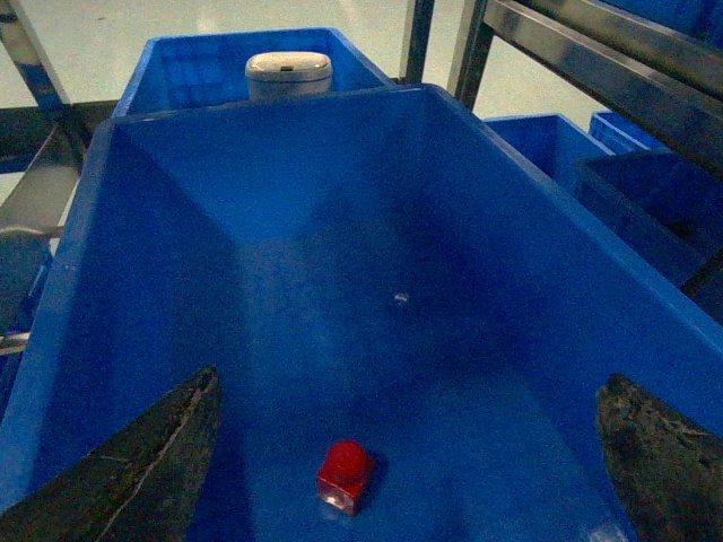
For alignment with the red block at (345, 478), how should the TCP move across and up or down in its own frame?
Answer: Left by 2.7cm, then down by 19.5cm
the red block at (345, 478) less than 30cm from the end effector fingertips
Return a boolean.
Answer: True
